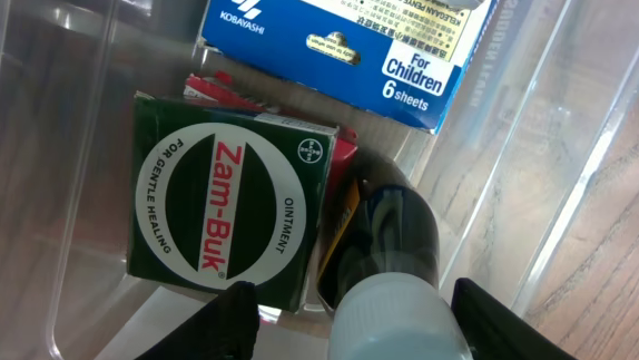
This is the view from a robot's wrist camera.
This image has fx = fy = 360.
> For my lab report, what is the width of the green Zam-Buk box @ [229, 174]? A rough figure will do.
Around 60 millimetres
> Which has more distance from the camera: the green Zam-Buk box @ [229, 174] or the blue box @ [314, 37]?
The blue box
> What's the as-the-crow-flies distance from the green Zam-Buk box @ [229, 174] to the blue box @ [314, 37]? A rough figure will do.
Around 62 millimetres
